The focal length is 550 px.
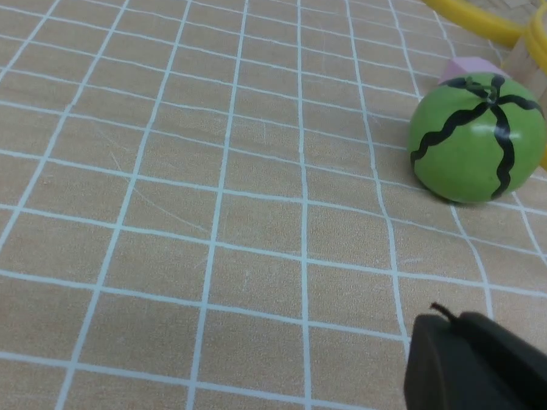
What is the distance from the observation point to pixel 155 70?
375mm

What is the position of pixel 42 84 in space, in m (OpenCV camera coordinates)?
(-0.141, -0.073, 0.329)

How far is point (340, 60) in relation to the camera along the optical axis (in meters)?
0.451

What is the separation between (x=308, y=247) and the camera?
0.941 ft

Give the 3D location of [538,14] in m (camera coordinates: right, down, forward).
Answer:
(0.198, -0.142, 0.431)

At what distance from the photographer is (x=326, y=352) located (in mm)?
242

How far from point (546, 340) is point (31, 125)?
292 mm

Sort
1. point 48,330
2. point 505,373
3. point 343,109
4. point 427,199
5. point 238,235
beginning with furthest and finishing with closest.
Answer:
1. point 343,109
2. point 427,199
3. point 238,235
4. point 48,330
5. point 505,373

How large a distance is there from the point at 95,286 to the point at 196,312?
0.046 meters

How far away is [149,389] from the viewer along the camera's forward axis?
0.683ft

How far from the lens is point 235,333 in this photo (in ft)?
0.776

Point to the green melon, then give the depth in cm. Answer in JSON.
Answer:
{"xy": [477, 140], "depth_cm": 30.1}

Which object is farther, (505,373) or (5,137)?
(5,137)

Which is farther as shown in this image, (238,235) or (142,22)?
(142,22)

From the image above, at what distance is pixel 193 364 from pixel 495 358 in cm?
14.6

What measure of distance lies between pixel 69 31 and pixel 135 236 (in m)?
0.197

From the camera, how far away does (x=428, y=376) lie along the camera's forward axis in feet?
0.332

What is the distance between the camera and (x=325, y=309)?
0.851ft
